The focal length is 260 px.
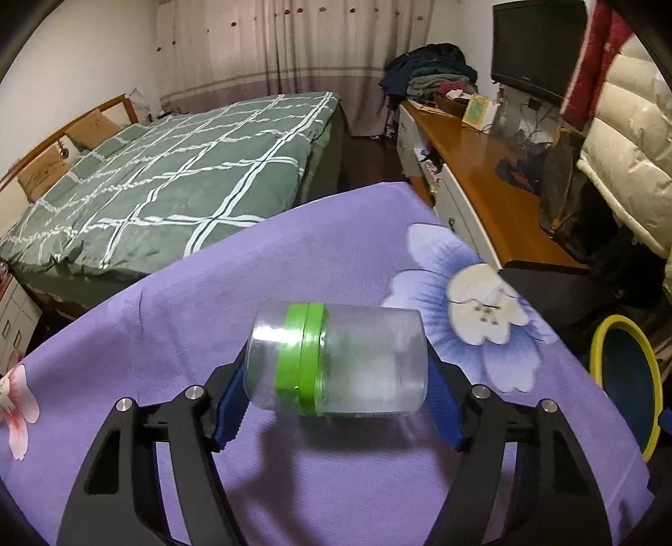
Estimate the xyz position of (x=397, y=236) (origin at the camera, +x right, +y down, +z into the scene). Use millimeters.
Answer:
(47, -30, 185)

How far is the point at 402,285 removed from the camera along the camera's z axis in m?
0.164

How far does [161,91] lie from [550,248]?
11.884 ft

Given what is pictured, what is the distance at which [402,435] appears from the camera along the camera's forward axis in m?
0.112

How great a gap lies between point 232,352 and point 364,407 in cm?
8.5

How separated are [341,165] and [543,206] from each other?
1.721 metres

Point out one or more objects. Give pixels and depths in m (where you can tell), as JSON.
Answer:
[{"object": "purple cloth", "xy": [168, 336], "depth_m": 0.136}, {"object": "clear jar", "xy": [338, 363]}, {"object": "big white flower", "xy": [479, 311], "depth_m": 0.151}]

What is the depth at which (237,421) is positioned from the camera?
76 millimetres

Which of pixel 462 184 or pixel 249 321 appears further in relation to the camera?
pixel 462 184

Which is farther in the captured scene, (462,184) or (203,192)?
(462,184)

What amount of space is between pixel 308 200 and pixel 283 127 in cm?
50.3

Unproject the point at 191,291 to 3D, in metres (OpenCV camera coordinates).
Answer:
(-0.092, 0.010, 0.151)

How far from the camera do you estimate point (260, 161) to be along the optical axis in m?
0.687

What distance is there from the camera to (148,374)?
12.4 cm

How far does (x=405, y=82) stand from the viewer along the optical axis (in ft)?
4.987

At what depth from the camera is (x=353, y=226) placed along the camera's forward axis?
0.624 ft

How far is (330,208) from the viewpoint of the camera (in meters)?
0.201
